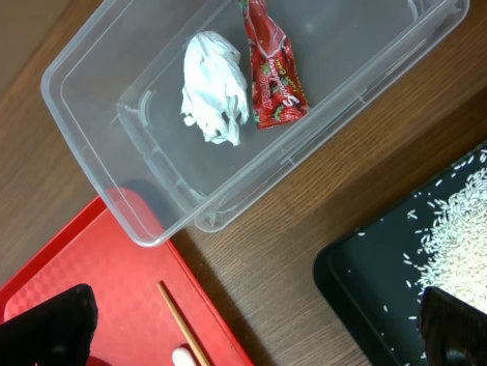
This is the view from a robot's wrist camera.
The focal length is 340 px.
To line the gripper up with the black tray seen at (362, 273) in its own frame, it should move 9.5 centimeters to the right and 13.4 centimeters down.
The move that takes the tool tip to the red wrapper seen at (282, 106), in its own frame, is 2.1 centimeters to the right, 0.5 centimeters up and 22.9 centimeters forward.
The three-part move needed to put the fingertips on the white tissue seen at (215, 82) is 4.1 centimeters to the left, 2.2 centimeters up and 25.3 centimeters forward.
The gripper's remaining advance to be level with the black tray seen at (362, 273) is 17.1 centimeters.
